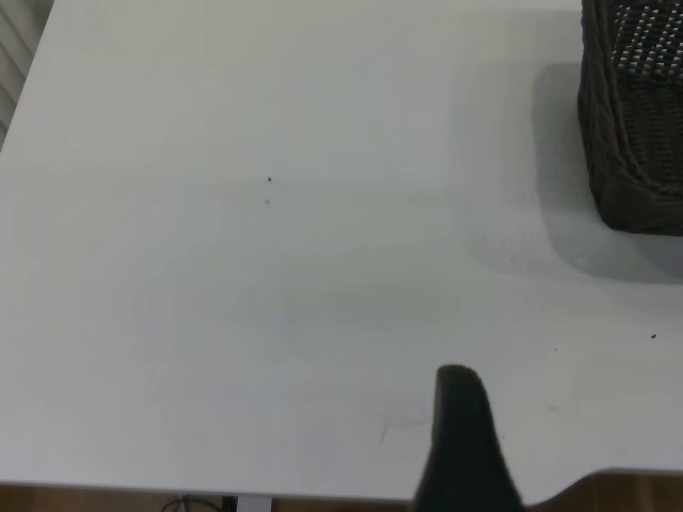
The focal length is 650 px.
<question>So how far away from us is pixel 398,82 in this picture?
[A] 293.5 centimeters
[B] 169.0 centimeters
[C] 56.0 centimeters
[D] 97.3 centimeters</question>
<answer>C</answer>
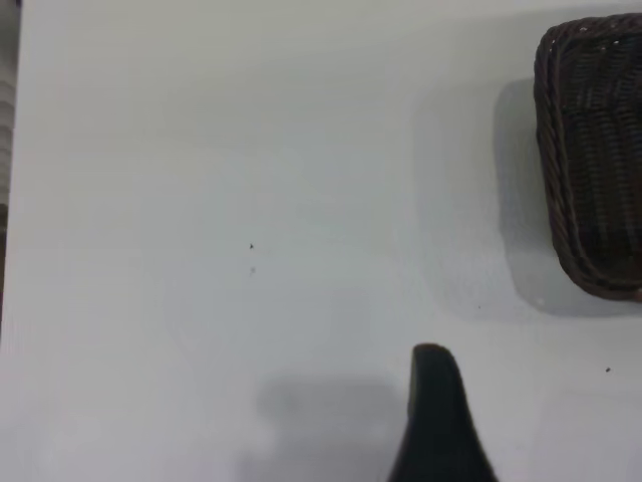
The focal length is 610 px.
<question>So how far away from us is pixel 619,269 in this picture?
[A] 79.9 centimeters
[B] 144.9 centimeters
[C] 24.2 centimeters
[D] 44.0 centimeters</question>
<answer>D</answer>
